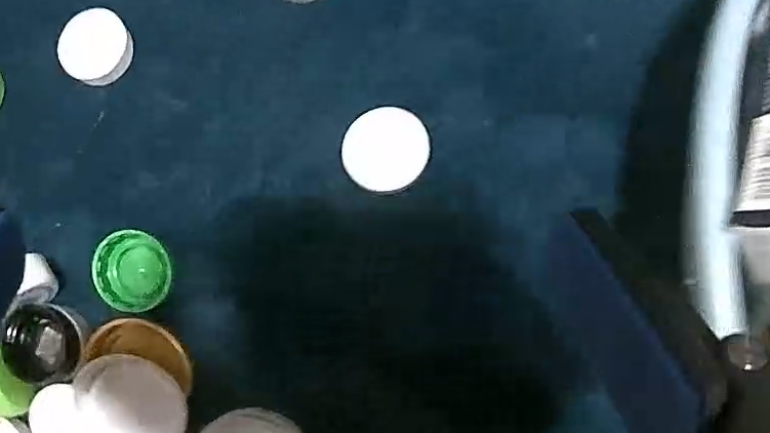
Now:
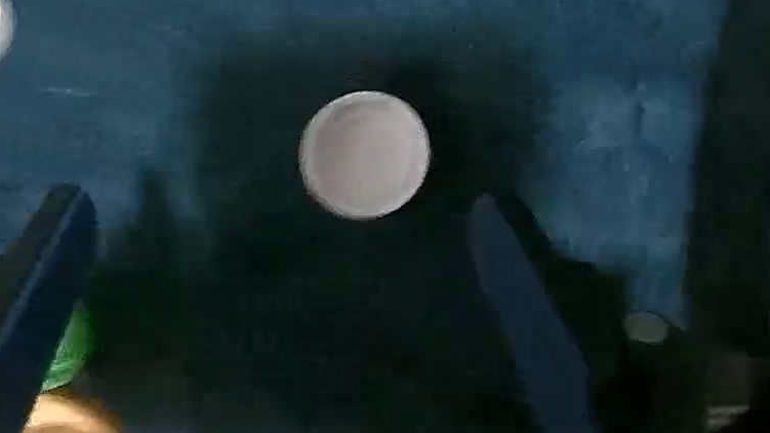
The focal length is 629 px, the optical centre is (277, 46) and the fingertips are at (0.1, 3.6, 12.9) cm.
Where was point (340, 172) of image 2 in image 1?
[369, 160]
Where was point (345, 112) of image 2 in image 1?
[375, 119]
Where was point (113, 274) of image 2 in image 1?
[192, 236]
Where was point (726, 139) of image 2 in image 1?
[651, 160]
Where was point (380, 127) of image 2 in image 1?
[398, 130]
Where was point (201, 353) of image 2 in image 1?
[253, 296]
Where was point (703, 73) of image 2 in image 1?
[628, 111]
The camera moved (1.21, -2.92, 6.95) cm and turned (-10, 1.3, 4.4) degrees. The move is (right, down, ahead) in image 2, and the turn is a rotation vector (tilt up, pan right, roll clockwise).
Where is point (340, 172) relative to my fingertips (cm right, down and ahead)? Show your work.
In image 1: (369, 160)
Lens distortion: small
With the camera's turn undone = (369, 160) rotated by (10, -1.3, -4.4) degrees = (357, 42)
Parallax in y = 42 - 172 = -130 px
Pixels from centre = 42 - 46 = -4 px
Depth = (focal length * move down - pixels from centre * move ahead) / parallax = (629 * (-2.92) - (-4) * 6.95) / (-130) = (-1836.68 - (-27.8)) / (-130) = -1808.88 / (-130) = 13.9 cm
Right of the camera = (x - centre x) * depth / focal length = (340 - 277) * 13.9 / 629 = 1.4 cm
Down from the camera = (y - centre y) * depth / focal length = (172 - 46) * 13.9 / 629 = 2.8 cm
Offset = (right, down, depth) - fingertips = (1.4, 2.8, 13.9) - (0.1, 3.6, 12.9) = (1.3, -0.8, 1.0) cm
Between the fingers? maybe
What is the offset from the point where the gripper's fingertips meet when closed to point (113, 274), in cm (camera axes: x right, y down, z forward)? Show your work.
In image 1: (192, 236)
Lens distortion: significant, but it mostly cancels in the depth
With the camera's turn undone = (192, 236) rotated by (10, -1.3, -4.4) degrees = (191, 128)
Parallax in y = 128 - 274 = -146 px
Pixels from centre = 128 - 46 = 82 px
Depth = (focal length * move down - pixels from centre * move ahead) / parallax = (629 * (-2.92) - 82 * 6.95) / (-146) = (-1836.68 - 569.9) / (-146) = -2406.58 / (-146) = 16.5 cm
Right of the camera: about -4.6 cm
Down from the camera: about 6.4 cm
Offset = (right, down, depth) - fingertips = (-4.6, 6.4, 16.5) - (0.1, 3.6, 12.9) = (-4.7, 2.8, 3.6) cm
Between the fingers? no
